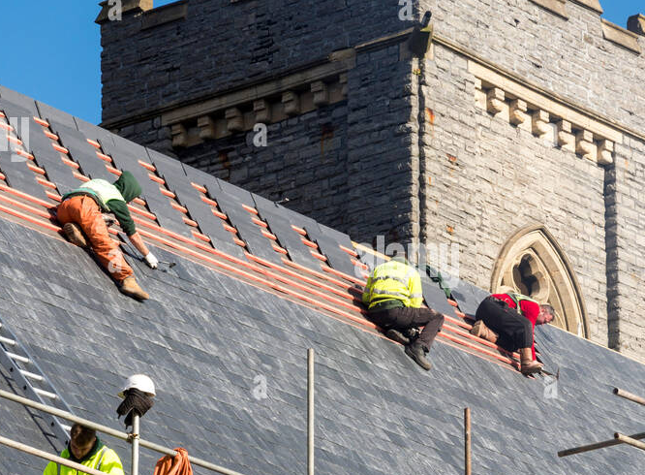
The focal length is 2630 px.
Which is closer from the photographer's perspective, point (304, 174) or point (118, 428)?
point (118, 428)

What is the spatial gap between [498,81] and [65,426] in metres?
20.1

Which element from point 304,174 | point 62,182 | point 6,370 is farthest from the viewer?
point 304,174

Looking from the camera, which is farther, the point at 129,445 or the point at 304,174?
the point at 304,174

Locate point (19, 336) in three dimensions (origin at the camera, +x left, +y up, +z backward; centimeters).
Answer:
(226, -74, -1966)

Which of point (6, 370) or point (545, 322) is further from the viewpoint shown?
point (545, 322)

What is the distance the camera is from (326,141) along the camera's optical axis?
3697 centimetres

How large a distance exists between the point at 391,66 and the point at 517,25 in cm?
299

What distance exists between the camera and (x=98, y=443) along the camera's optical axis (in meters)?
16.7

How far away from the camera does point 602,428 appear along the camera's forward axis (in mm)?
26755

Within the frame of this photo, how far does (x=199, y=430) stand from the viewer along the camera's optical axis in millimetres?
20165

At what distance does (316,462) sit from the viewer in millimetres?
20847

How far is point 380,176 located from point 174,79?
14.7 feet

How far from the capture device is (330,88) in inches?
1462

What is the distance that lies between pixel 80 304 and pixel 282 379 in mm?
2183

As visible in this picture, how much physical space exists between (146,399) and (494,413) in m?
8.55

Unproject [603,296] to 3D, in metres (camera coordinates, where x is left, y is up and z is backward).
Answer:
(-4.11, -0.85, -38.29)

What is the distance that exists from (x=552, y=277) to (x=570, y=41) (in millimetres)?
4013

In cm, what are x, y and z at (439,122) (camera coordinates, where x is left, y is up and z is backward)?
(-161, 158, -3630)

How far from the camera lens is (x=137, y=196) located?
2391cm

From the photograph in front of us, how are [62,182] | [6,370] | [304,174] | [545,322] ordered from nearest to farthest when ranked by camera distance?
[6,370] → [62,182] → [545,322] → [304,174]

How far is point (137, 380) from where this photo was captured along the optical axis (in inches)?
679

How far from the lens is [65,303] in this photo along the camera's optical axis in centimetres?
2090
